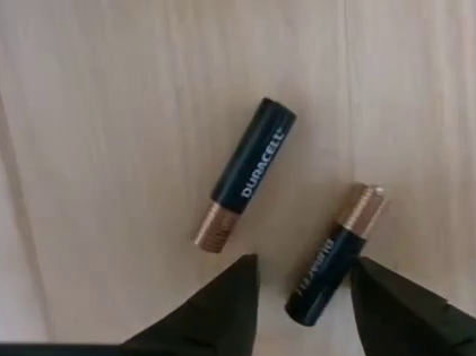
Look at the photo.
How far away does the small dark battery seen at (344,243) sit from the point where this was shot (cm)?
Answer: It's roughly 9.8 cm from the lens.
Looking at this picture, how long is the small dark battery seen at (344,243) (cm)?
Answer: That's around 4.3 cm.
